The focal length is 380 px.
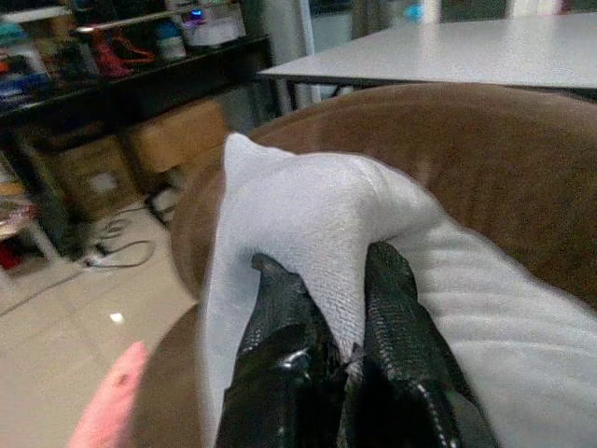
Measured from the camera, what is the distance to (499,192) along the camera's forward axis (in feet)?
1.759

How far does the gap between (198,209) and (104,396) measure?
389 millimetres

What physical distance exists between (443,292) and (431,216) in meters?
0.034

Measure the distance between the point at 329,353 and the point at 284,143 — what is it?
0.705 m

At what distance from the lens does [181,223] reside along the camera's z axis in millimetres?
733

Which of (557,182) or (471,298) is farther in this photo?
(557,182)

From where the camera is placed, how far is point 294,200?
8.0 centimetres

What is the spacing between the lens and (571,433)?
0.074 meters

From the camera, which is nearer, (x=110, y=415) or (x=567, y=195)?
(x=567, y=195)

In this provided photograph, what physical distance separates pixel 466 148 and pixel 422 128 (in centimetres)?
8.4

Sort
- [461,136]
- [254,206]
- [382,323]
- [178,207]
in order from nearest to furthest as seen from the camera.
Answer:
1. [382,323]
2. [254,206]
3. [461,136]
4. [178,207]

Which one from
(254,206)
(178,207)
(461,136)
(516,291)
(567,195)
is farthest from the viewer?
(178,207)

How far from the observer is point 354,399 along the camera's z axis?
0.197ft

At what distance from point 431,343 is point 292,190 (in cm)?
4.1

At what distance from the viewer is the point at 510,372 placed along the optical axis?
0.084 meters

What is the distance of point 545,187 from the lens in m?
0.492

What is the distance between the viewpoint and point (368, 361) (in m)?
0.060

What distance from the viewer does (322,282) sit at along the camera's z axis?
67mm

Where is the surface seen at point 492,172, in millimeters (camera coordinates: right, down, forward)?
(278, -70, 544)

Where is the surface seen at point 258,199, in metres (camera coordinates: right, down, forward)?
(-0.009, -0.005, 0.090)

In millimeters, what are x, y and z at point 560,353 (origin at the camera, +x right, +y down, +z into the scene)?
(64, 32, 93)

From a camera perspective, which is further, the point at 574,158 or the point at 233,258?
the point at 574,158

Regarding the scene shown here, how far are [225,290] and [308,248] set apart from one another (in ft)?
0.151
